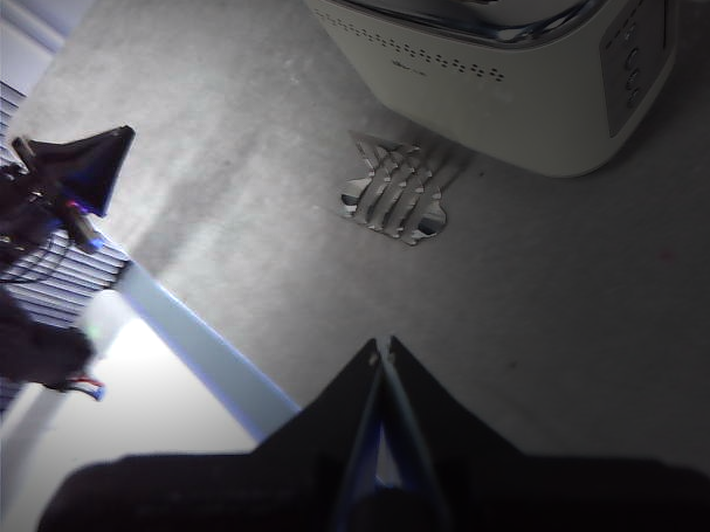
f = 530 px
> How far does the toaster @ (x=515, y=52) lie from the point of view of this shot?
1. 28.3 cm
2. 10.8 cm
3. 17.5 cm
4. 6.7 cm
1.
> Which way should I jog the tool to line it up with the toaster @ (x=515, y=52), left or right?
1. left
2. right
2.
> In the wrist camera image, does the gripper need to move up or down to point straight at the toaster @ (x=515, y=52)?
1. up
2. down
1.
